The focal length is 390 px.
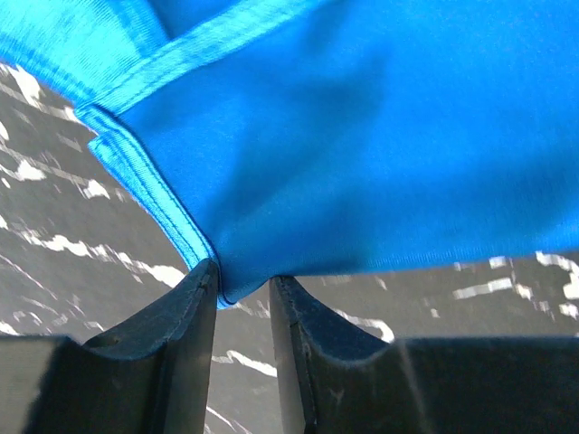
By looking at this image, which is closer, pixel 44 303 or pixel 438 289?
pixel 438 289

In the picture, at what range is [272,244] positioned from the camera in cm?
13.0

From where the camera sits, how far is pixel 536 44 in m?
0.09

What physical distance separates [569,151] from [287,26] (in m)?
0.07

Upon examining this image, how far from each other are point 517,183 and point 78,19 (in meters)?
0.13

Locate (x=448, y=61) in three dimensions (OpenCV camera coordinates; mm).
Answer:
(37, -37, 96)

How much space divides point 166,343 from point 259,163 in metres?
0.07

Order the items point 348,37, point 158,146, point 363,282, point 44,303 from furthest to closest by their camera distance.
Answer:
point 44,303 → point 363,282 → point 158,146 → point 348,37

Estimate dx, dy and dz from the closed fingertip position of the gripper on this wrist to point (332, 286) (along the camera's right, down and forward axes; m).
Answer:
(0.034, 0.007, 0.002)

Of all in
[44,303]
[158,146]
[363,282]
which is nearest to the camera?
[158,146]

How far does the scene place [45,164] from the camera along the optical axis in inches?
6.01

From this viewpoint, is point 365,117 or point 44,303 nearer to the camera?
point 365,117

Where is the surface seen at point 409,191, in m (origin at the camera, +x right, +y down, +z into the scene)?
(0.033, -0.007, 0.114)

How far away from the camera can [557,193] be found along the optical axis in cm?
10.4

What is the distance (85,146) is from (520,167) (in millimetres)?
142

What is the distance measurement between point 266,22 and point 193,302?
0.07m

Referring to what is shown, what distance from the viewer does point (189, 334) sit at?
3.28 inches

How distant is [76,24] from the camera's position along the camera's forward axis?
0.11 m

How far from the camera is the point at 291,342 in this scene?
0.273 ft

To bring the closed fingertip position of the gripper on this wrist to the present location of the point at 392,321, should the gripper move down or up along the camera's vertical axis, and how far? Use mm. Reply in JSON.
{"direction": "down", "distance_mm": 21}

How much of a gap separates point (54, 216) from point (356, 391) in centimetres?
16.9

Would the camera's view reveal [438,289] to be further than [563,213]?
Yes

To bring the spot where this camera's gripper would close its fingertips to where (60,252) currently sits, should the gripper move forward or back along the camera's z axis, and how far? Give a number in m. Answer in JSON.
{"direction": "forward", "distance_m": 0.032}

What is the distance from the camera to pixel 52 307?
0.21 m

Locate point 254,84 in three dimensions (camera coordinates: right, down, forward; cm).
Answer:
(-1.0, -3.7, 10.9)

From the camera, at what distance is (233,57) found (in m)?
0.11

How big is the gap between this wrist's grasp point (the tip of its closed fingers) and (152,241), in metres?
0.04
